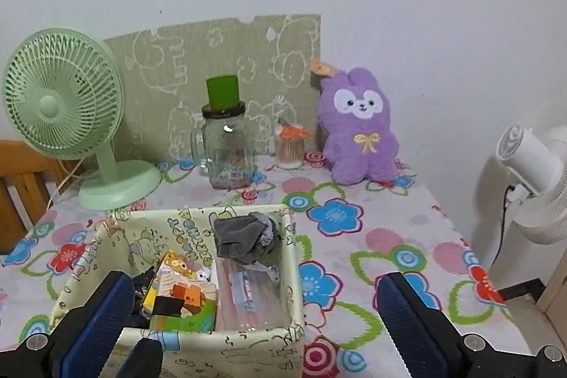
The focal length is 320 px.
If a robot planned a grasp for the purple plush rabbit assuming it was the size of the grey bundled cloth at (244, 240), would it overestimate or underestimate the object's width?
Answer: Underestimate
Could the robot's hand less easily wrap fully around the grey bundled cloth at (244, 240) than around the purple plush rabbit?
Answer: No
